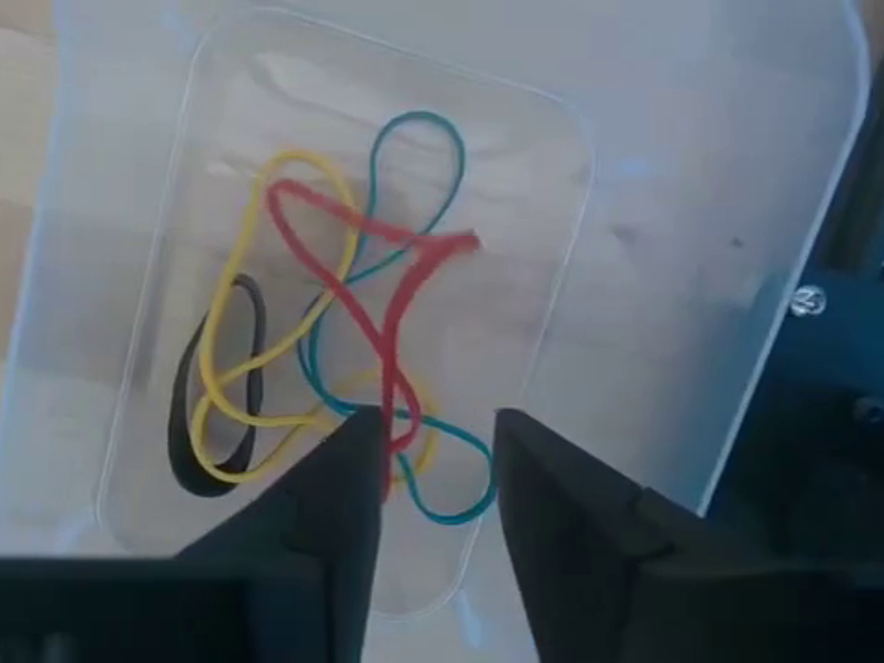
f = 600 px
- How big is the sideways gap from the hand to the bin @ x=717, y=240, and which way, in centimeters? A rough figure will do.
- right 9 centimeters
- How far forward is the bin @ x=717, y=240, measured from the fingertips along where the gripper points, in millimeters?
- 83 millimeters
